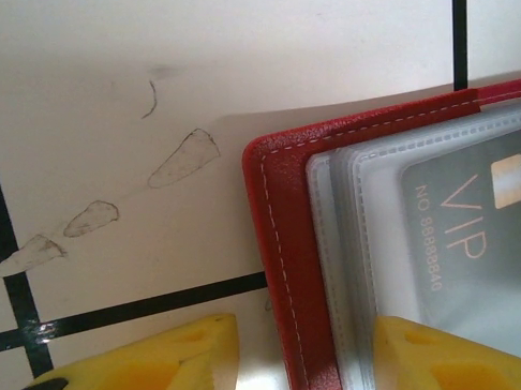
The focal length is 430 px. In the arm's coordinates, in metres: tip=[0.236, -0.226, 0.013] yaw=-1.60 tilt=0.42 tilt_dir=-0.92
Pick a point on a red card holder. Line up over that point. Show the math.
Red card holder: at (274, 160)
Going straight down, the gripper lands at: (304, 335)
Offset right in the picture ≈ -0.007 m
Offset up in the picture ≈ 0.040 m
Picture right, in the arm's axes = (cos(yaw), sin(yaw)) = (cos(-1.60), sin(-1.60)) = (-0.029, -1.000)
Picture up, in the arm's axes = (-sin(yaw), cos(yaw)) = (1.000, -0.029)
Move = offset right × picture right + offset up × picture up = -0.007 × (-0.029, -1.000) + 0.040 × (1.000, -0.029) = (0.040, 0.006) m
Goal = tip + move = (0.236, -0.226) + (0.040, 0.006) = (0.276, -0.220) m
Length of the move = √(0.040² + 0.006²) = 0.040 m
Already lined up (within 0.02 m)? 0.040 ≥ 0.02, so no
